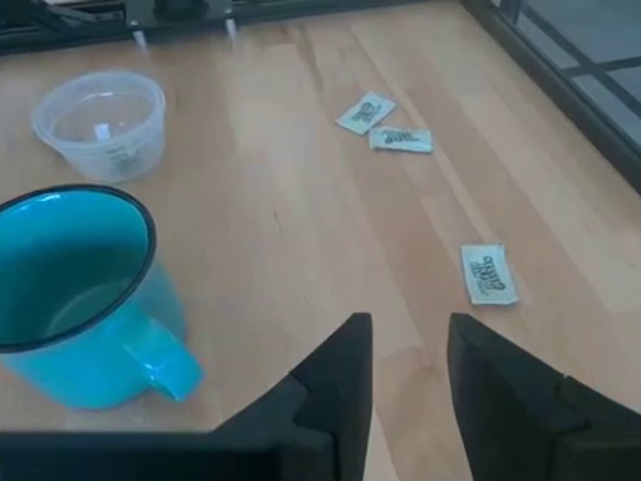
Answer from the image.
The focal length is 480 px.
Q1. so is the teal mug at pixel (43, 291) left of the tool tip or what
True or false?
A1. true

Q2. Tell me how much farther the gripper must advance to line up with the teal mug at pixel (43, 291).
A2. 19.0 centimetres.

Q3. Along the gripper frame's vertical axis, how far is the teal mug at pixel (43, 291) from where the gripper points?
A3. Down: 6.7 centimetres.

